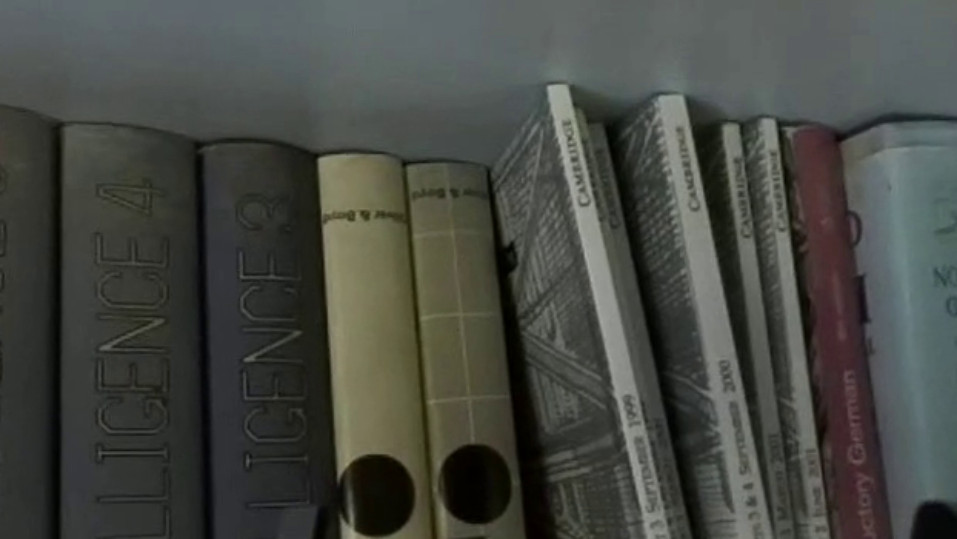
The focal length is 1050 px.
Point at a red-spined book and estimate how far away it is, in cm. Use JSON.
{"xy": [845, 411], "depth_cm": 28.8}
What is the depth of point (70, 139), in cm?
28.6
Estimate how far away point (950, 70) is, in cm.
26.5
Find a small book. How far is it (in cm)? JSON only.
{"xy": [456, 261], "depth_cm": 31.8}
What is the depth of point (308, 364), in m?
0.301
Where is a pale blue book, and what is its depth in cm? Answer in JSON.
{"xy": [948, 334], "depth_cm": 28.4}
